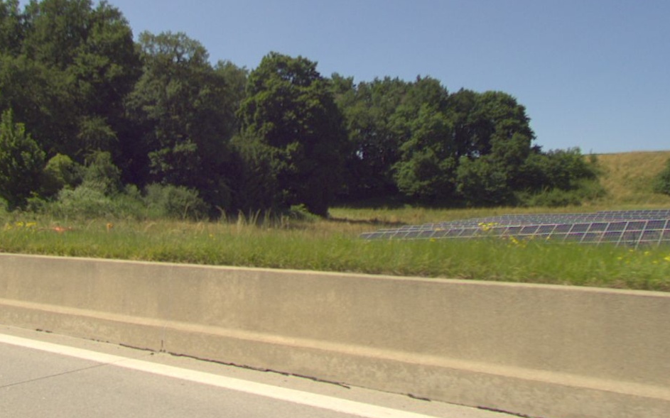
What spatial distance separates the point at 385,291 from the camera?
20.1 ft

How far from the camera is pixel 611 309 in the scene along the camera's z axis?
5.31 metres

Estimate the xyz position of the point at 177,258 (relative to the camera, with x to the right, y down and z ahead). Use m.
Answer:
(-1.74, 0.54, 7.71)

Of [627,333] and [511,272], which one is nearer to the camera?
[627,333]

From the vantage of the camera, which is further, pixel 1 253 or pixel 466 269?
pixel 1 253

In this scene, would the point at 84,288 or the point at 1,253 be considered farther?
the point at 1,253

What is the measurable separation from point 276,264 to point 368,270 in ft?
3.29

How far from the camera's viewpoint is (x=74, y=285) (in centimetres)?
824

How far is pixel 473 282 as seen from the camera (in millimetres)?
5744

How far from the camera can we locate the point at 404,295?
610 centimetres

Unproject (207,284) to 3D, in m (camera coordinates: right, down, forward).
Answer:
(-1.30, 0.75, 7.15)

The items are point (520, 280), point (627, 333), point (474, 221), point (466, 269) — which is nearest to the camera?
point (627, 333)

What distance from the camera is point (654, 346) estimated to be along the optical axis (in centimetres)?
517

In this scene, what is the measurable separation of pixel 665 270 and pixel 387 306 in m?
1.98

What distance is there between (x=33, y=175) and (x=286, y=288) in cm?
7381

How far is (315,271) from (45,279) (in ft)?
13.1

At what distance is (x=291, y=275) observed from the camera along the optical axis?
21.8 ft

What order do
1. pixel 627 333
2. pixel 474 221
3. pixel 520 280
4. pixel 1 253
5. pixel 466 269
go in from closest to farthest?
1. pixel 627 333
2. pixel 520 280
3. pixel 466 269
4. pixel 474 221
5. pixel 1 253

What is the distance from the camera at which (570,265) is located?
5918 millimetres

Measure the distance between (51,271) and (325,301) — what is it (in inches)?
158

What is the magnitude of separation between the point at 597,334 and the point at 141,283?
14.9ft

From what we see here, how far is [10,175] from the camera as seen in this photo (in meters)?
71.0

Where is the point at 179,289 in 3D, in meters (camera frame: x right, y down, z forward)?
(-1.63, 0.83, 7.29)
